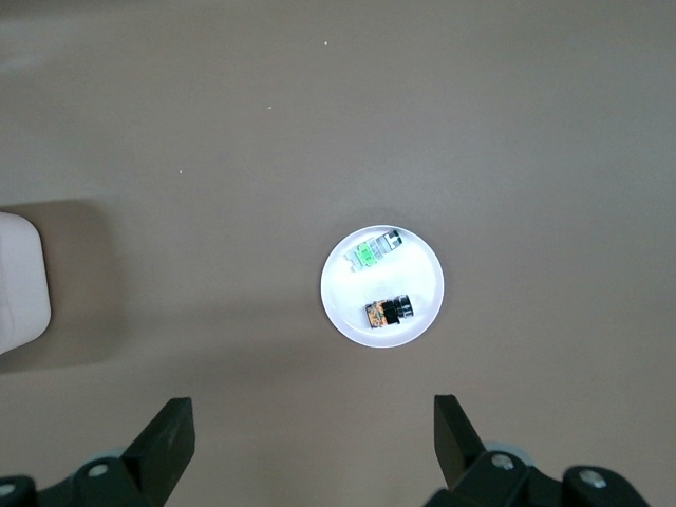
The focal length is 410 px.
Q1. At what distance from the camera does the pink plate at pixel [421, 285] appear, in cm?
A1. 63 cm

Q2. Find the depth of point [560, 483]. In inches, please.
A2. 4 in

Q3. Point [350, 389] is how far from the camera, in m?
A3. 0.64 m

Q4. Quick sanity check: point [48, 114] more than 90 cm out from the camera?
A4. no

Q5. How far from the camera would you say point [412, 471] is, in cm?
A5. 64 cm

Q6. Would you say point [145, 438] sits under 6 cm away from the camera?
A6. no

